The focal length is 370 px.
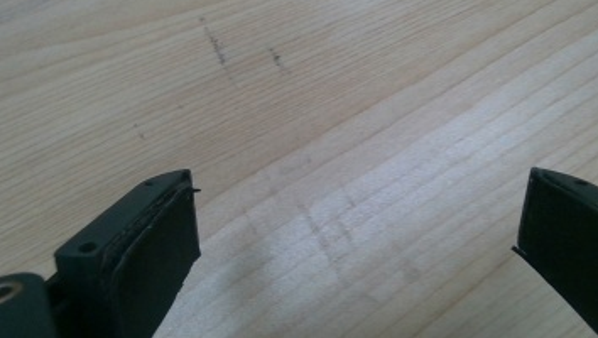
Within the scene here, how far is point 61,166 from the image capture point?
144 millimetres

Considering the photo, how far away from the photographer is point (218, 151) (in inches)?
5.55

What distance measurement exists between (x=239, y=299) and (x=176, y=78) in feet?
0.306

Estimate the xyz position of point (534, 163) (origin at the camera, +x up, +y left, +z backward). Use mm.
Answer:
(2, -86, -129)

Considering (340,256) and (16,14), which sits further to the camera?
(16,14)

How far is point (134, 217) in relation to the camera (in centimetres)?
7.0

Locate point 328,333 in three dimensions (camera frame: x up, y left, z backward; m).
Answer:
(-0.051, -0.009, -0.114)

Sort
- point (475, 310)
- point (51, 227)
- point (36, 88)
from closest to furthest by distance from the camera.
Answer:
point (475, 310) → point (51, 227) → point (36, 88)

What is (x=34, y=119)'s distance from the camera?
153 millimetres

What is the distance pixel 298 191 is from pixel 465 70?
0.085 metres

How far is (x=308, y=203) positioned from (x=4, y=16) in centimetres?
17.1

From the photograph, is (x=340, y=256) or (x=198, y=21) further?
(x=198, y=21)

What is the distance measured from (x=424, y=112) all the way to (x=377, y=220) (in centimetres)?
4.8

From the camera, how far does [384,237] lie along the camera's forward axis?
0.406ft

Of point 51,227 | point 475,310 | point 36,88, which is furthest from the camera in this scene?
point 36,88

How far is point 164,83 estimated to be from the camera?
0.155 metres

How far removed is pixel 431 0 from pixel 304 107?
7.9 cm

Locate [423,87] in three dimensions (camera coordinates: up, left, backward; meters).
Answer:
(0.033, -0.050, -0.145)

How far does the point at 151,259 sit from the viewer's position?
73mm

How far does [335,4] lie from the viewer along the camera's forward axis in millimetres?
164

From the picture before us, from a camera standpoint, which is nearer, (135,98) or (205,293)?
(205,293)

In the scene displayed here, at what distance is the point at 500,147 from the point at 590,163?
32mm

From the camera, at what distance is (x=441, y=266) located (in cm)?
11.9
